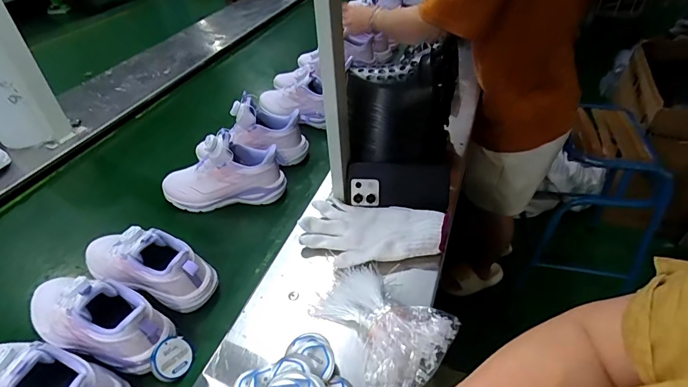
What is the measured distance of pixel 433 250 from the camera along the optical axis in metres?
0.560

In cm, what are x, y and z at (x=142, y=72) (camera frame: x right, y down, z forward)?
(-57.6, -34.4, 112.5)

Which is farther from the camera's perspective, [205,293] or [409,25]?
[409,25]

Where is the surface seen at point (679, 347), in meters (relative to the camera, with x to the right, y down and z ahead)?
(0.216, 0.099, 0.253)

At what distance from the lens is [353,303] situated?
0.495 meters

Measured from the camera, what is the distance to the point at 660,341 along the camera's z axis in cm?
26.9

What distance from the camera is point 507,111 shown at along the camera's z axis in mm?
1086

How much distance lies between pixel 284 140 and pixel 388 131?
0.238m

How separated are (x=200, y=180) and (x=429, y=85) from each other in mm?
419

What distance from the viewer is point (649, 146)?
124.6 centimetres

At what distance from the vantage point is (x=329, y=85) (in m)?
0.536

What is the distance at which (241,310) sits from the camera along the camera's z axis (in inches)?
20.47

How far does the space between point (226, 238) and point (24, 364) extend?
0.333m

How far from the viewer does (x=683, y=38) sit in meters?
1.751

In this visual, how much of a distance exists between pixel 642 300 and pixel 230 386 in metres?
0.408

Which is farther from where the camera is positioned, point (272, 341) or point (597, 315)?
point (272, 341)

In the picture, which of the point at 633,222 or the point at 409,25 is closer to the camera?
the point at 409,25

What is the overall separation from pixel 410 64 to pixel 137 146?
25.17 inches

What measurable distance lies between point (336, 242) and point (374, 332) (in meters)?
0.163

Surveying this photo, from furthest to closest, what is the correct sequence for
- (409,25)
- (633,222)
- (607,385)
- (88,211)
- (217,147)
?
1. (633,222)
2. (409,25)
3. (88,211)
4. (217,147)
5. (607,385)

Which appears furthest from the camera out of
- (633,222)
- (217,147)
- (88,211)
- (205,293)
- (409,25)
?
(633,222)

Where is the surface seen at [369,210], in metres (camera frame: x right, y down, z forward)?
(0.041, 0.027, 0.637)

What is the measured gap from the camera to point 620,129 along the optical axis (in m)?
1.228
